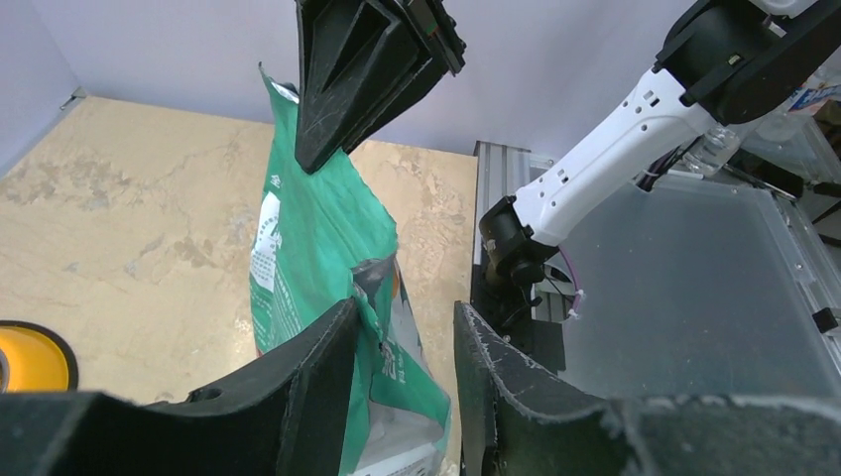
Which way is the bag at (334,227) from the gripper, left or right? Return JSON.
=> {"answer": "left"}
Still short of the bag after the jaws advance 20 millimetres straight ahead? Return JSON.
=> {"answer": true}
